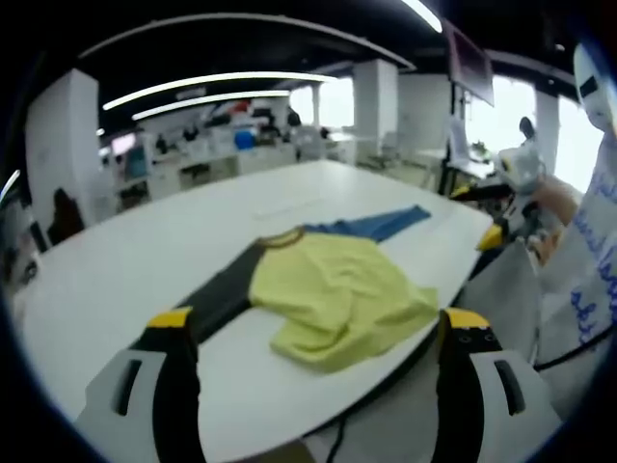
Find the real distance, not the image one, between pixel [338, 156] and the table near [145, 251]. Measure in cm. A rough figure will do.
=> ~272 cm
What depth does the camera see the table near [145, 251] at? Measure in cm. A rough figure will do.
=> ~48 cm
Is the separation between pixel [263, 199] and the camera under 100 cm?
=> yep
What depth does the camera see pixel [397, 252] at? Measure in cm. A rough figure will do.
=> ~48 cm
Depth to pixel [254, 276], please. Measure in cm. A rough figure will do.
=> ~41 cm
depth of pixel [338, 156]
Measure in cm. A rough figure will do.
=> ~283 cm
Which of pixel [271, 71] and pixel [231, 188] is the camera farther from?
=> pixel [271, 71]
